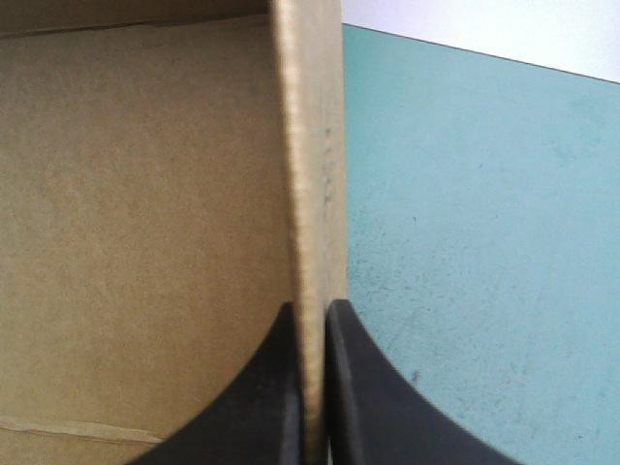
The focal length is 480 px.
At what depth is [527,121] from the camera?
49.8 centimetres

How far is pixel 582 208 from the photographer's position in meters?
0.456

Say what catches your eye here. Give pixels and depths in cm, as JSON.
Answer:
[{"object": "teal-green worktop", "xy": [465, 243], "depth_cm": 45.2}]

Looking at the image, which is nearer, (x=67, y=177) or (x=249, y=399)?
(x=249, y=399)

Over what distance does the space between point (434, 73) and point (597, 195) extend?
206 millimetres

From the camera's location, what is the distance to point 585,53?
0.529 metres

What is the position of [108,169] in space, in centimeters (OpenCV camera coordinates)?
(-8.3, -1.7, 20.0)

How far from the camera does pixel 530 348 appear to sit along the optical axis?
1.346 ft

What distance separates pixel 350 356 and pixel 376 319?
351 mm

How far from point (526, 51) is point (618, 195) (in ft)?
0.612

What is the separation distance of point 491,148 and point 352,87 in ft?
0.534

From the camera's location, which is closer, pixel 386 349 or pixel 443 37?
pixel 386 349

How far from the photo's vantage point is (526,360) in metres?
0.407

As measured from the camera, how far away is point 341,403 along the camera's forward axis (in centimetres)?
7.7

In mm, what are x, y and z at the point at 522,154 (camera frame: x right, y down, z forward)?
(214, -55, 483)

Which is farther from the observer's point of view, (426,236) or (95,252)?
(426,236)

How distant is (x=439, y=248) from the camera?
1.482 feet

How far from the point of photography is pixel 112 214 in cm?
20.3
